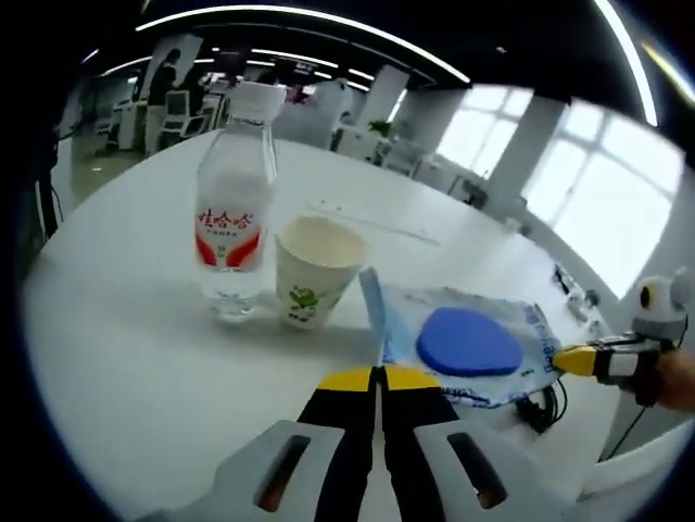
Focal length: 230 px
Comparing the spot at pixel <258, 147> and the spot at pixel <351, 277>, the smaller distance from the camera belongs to the spot at pixel <258, 147>.
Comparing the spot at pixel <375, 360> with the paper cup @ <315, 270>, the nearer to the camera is the paper cup @ <315, 270>.
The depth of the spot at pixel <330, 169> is 64.0 cm.
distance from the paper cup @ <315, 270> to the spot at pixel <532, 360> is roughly 21.1 cm
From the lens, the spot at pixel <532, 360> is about 16.7 cm away.
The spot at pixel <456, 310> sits 20.5 cm from the camera.
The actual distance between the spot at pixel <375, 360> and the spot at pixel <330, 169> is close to 59.3 cm.
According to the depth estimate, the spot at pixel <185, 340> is 13.4 cm from the camera.
